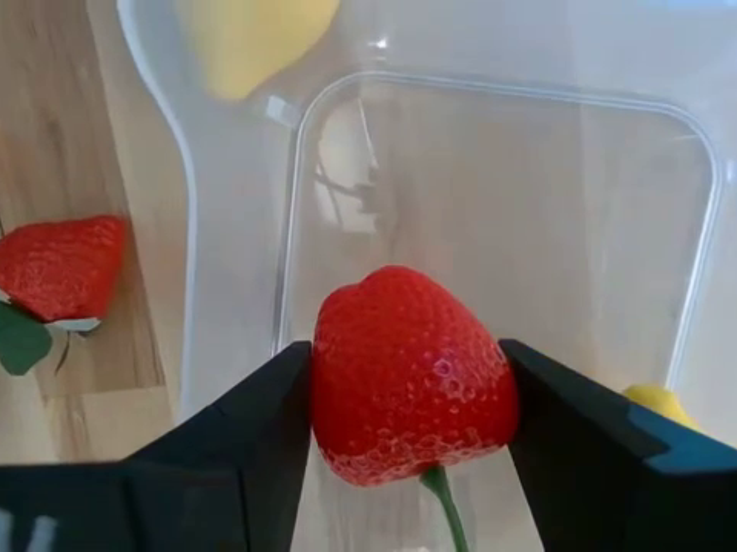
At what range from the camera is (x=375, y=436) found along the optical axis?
86mm

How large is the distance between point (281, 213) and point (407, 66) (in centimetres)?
5.5

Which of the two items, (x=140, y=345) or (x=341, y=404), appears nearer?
(x=341, y=404)

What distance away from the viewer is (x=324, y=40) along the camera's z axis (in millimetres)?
139

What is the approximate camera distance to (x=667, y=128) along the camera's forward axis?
140 millimetres

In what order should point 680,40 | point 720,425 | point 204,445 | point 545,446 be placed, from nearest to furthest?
point 204,445
point 545,446
point 680,40
point 720,425

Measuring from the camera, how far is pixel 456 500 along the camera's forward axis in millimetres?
163

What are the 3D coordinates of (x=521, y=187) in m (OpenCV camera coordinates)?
(0.044, -0.026, 0.145)

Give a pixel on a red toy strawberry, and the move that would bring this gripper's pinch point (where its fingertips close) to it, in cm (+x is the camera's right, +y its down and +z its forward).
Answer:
[410, 376], offset (-0.2, -0.1, -2.3)

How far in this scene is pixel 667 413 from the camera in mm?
120

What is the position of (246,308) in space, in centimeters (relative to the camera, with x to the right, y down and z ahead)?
(-3.8, 1.0, 15.5)

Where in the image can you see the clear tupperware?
(700, 183)

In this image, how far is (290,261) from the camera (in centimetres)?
15.1

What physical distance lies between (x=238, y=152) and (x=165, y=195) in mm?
26

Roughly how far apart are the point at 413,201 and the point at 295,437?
8.3 cm

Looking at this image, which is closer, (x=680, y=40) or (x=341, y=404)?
(x=341, y=404)

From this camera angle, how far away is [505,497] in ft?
0.54

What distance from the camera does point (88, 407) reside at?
16.5 centimetres

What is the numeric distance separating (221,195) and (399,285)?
7.3 centimetres
